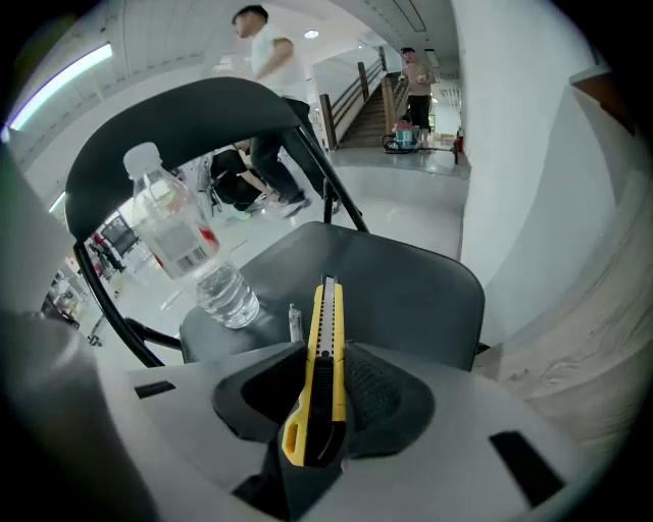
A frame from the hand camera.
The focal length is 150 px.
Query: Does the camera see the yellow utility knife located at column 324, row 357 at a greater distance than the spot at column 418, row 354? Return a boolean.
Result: False
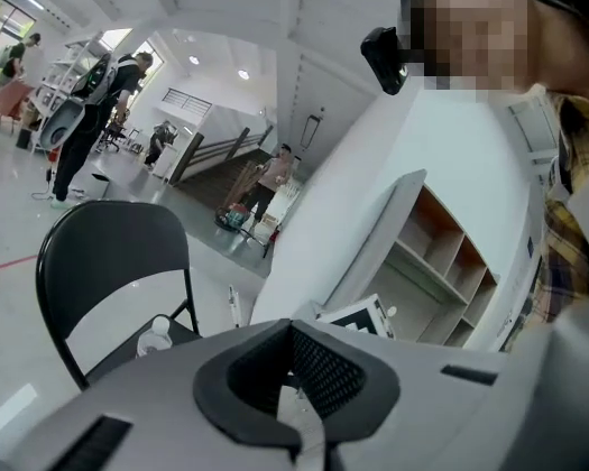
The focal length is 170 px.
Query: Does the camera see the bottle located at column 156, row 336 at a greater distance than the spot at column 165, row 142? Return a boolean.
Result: False
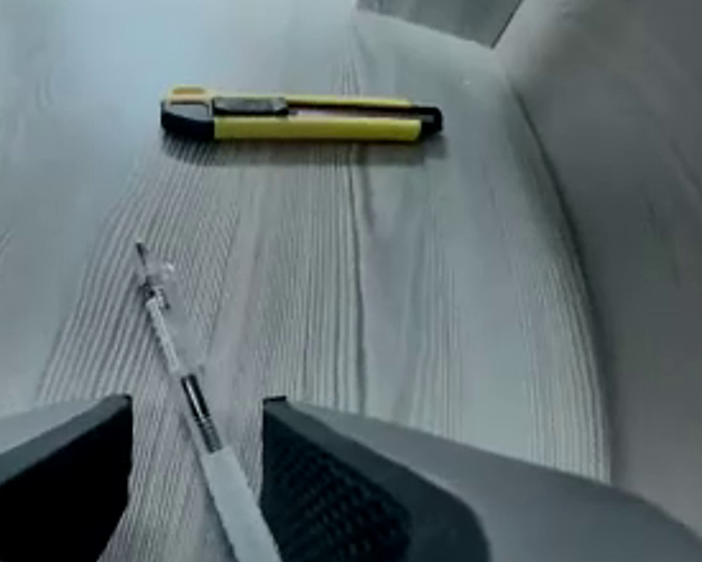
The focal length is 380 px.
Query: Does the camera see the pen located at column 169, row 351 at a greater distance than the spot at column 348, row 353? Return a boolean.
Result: False
